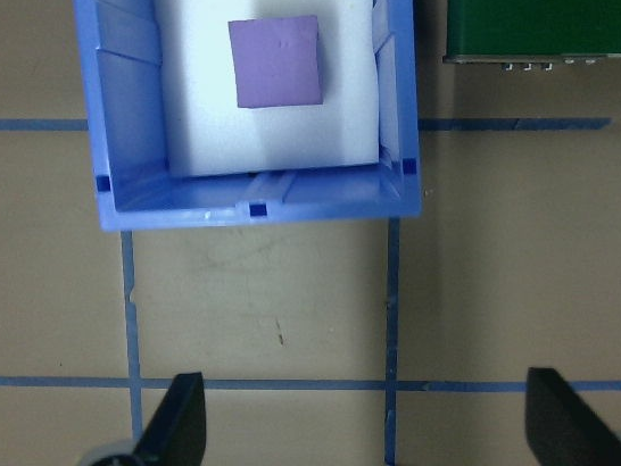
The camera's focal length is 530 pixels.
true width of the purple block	5.1cm
